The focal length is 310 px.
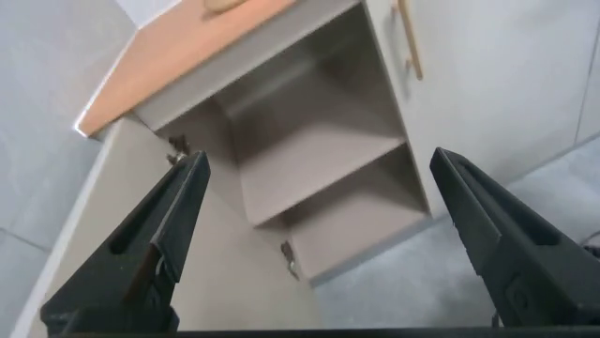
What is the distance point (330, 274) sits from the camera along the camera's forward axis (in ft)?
2.778

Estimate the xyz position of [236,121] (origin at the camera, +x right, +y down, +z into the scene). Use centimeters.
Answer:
(-20.0, -16.5, 97.8)

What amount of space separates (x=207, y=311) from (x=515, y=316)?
36.2 cm

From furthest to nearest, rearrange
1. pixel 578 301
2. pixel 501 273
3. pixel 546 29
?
1. pixel 546 29
2. pixel 501 273
3. pixel 578 301

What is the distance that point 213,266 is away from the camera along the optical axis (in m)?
0.434

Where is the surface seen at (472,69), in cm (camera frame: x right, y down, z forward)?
(32.1, -18.9, 55.2)

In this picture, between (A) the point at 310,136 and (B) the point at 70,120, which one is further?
(A) the point at 310,136

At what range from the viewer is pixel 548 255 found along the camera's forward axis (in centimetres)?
7.2

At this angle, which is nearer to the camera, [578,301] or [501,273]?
[578,301]

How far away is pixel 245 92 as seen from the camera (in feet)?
3.228

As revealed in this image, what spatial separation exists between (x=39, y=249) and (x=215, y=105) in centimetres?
67.4

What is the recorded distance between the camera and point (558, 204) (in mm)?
821

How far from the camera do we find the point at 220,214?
0.549 m

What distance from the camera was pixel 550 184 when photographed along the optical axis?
33.90 inches

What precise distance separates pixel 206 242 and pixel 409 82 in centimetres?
43.4

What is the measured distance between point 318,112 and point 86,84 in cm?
53.7

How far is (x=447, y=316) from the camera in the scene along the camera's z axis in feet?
2.505

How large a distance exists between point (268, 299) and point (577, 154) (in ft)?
3.241

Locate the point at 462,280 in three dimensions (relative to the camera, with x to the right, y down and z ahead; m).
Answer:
(0.440, 0.288, 0.800)

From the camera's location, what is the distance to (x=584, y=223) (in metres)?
0.766

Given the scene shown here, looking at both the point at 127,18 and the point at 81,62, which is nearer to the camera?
the point at 81,62

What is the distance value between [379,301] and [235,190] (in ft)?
1.708

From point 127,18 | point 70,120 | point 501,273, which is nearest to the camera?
point 501,273
